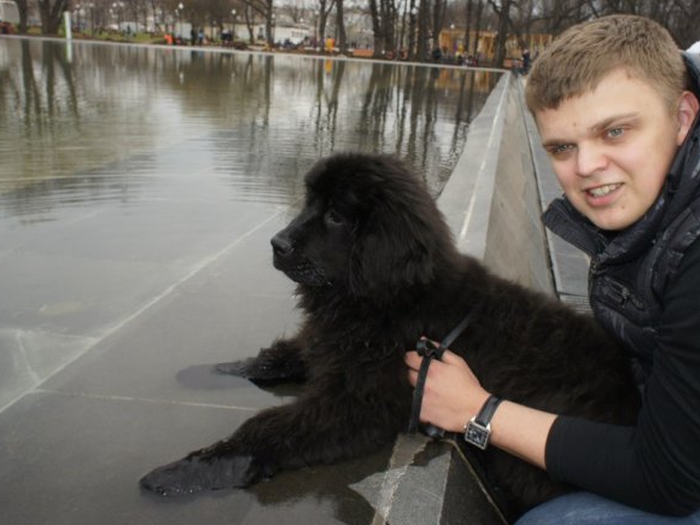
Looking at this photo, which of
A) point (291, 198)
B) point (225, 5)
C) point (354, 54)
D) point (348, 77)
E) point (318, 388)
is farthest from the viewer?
point (225, 5)

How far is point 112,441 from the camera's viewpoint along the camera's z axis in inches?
95.1

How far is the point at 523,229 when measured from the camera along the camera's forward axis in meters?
5.56

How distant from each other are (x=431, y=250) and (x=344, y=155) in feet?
2.16

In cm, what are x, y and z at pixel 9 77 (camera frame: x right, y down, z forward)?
(-813, -443, 1413)

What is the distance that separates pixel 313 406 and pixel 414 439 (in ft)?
1.39

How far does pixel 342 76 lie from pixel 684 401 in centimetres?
2565

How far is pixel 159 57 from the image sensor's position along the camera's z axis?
103ft

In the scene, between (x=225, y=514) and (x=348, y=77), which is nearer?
(x=225, y=514)

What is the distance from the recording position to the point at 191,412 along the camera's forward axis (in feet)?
8.69

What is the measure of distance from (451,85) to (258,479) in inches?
994

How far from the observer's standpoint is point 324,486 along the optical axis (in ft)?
7.12

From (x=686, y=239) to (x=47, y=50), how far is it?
34.8 metres

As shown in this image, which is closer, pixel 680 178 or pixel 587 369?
pixel 680 178

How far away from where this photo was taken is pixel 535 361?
2194mm

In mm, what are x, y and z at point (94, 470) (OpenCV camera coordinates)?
(-955, 777, 2254)

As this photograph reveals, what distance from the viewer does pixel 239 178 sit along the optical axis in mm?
6669

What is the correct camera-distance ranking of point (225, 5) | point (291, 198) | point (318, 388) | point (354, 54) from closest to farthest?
point (318, 388), point (291, 198), point (354, 54), point (225, 5)

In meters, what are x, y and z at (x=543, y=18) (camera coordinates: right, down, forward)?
(18.39, -23.11, 53.80)

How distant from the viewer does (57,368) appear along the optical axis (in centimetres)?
289

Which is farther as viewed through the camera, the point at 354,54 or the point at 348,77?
the point at 354,54

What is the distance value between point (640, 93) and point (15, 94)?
40.5 feet

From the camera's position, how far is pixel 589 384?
208cm
